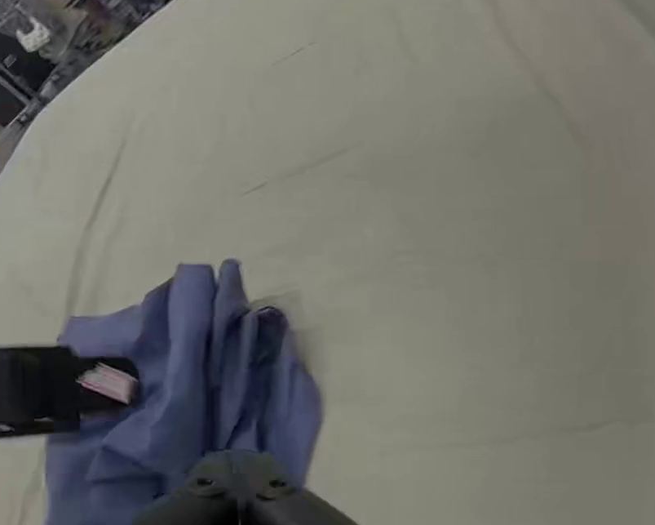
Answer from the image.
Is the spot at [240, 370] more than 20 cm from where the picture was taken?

yes

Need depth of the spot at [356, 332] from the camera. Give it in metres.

I'd say 0.303 m.

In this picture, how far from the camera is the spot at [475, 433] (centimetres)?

23.2 cm, roughly.

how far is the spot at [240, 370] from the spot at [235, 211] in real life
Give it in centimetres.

approx 19.6 cm

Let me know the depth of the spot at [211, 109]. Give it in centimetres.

The depth is 59.3 cm.

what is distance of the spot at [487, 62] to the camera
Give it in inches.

It's about 14.7 in away.

